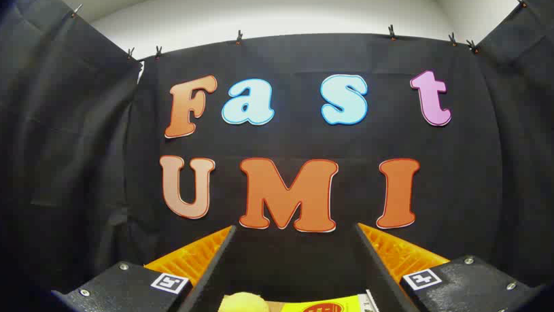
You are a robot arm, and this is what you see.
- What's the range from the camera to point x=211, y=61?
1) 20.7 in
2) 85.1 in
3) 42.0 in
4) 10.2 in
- 3
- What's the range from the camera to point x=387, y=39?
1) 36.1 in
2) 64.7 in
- 1
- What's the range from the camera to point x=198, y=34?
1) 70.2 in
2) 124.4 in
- 1
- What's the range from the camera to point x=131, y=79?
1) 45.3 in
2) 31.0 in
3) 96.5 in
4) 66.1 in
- 1
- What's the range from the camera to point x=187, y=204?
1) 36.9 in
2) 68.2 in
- 1
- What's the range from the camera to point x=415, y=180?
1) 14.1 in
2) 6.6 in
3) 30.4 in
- 3
